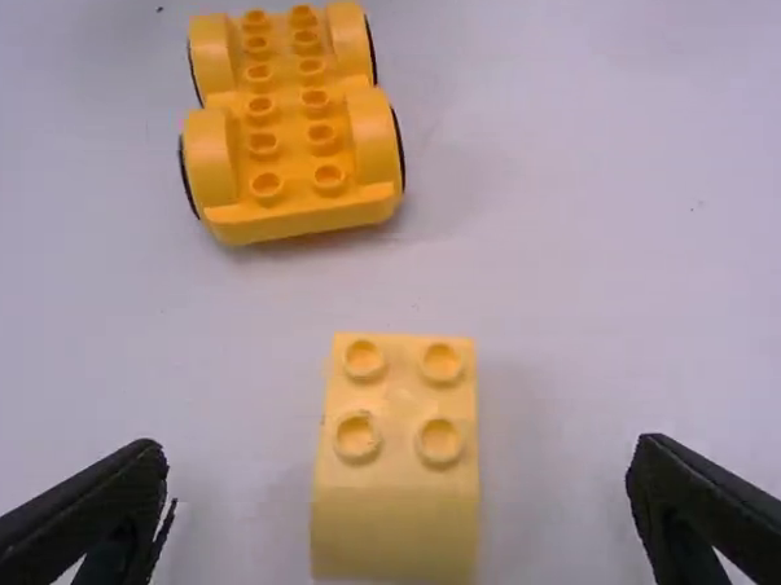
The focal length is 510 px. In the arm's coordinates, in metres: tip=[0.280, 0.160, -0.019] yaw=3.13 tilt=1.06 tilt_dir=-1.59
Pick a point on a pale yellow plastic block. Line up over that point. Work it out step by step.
Pale yellow plastic block: at (394, 514)
Going straight down, the gripper lands at: (401, 466)
Gap right in the picture: about -0.001 m
Gap up in the picture: about -0.009 m
Picture right, in the arm's axes = (cos(yaw), sin(yaw)) = (cos(3.13), sin(3.13)) = (-1.000, 0.012)
Picture up, in the arm's axes = (-sin(yaw), cos(yaw)) = (-0.012, -1.000)
Move = gap right * picture right + gap up * picture up = -0.001 * (-1.000, 0.012) + (-0.009) * (-0.012, -1.000) = (0.001, 0.009) m
Target = tip + move = (0.280, 0.160) + (0.001, 0.009) = (0.281, 0.169) m
Length of the move = sqrt(0.001^2 + 0.009^2) = 0.009 m
Lined up already (within 0.02 m)? 0.009 < 0.02, so yes
